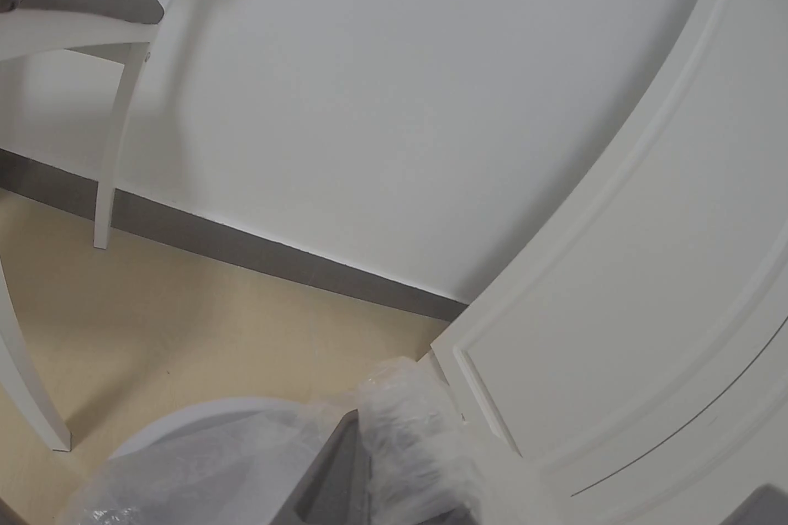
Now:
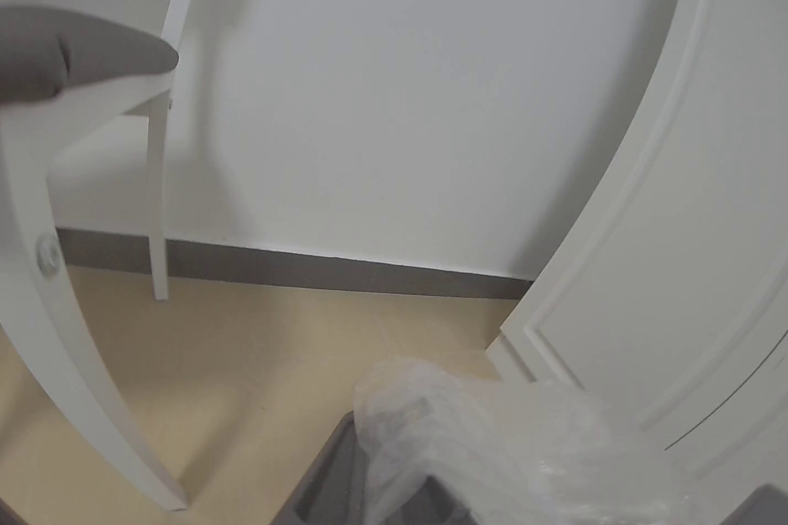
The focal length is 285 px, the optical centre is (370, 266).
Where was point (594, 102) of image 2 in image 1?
[566, 144]
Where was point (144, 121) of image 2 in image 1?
[119, 68]
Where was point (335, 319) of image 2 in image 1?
[265, 304]
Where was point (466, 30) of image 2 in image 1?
[448, 47]
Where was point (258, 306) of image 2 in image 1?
[192, 275]
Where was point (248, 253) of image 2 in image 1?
[193, 221]
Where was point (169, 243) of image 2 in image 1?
[117, 193]
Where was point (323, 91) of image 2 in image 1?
[295, 77]
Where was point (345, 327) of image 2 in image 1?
[273, 313]
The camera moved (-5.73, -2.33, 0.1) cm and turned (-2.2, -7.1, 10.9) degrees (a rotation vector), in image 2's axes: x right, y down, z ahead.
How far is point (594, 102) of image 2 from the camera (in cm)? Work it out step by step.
Same point in image 1: (566, 144)
Lens distortion: too large to triangulate
Depth by eye ≈ 55.1 cm
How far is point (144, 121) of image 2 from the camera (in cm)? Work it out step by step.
Same point in image 1: (119, 68)
Lens distortion: too large to triangulate
Depth by eye ≈ 34.1 cm
